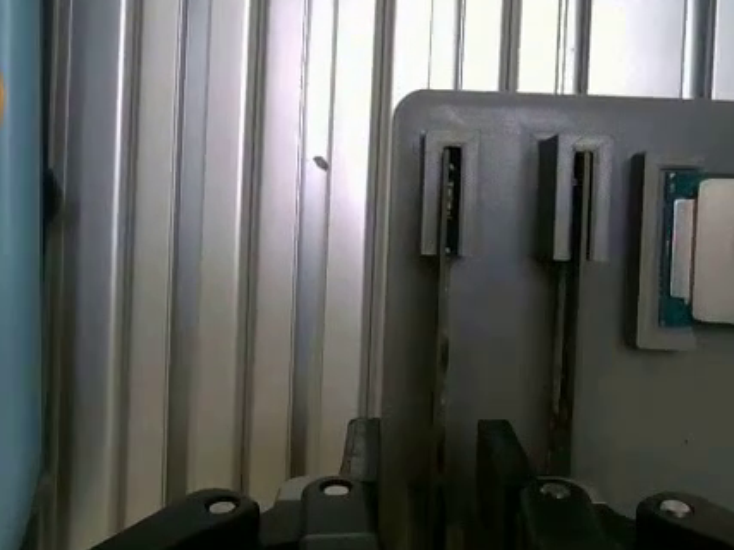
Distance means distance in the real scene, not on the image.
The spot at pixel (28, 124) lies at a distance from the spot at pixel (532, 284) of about 6in.
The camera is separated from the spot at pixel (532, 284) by 8in.
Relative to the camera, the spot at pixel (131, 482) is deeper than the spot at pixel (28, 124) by 2in.
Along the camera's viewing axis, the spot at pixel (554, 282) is 8in out.
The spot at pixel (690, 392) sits 8in from the camera.
